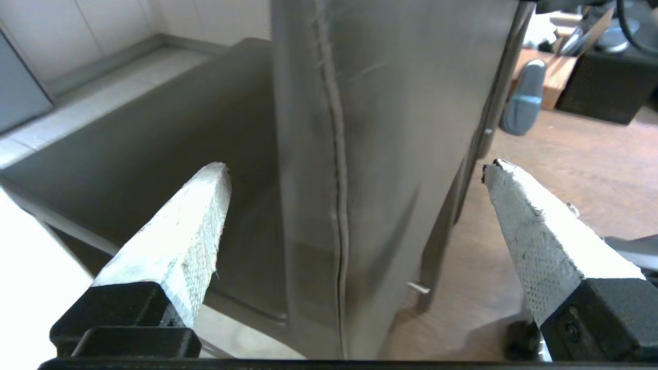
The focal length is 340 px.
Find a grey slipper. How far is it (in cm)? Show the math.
Pixel: (524, 106)
Endpoints: (513, 134), (541, 60)
Size in the image = √((541 - 513)² + (134 - 60)²) = 79 px
Physical size ≈ 28.8 cm
Distance = focal length × physical size / size in the image = 340 × 28.8 / 79 = 123.9 cm
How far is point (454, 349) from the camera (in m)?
0.748
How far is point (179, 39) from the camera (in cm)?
184.7
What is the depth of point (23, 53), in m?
1.452
